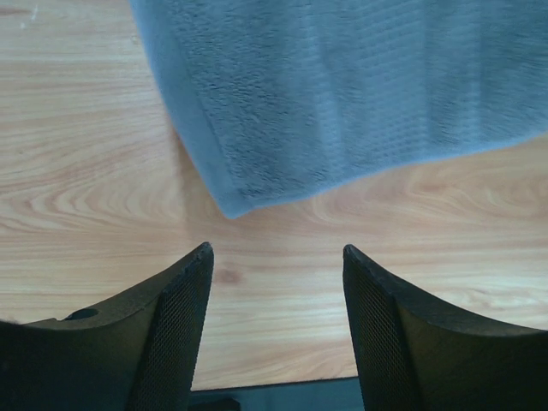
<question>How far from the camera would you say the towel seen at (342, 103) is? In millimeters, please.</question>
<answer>152 millimeters</answer>
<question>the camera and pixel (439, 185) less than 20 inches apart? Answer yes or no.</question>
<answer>yes</answer>
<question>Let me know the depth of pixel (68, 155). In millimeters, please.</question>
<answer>151 millimeters</answer>
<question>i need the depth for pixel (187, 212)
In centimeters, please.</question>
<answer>17.3 centimeters</answer>
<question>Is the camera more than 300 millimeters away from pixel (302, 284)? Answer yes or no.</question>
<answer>no</answer>
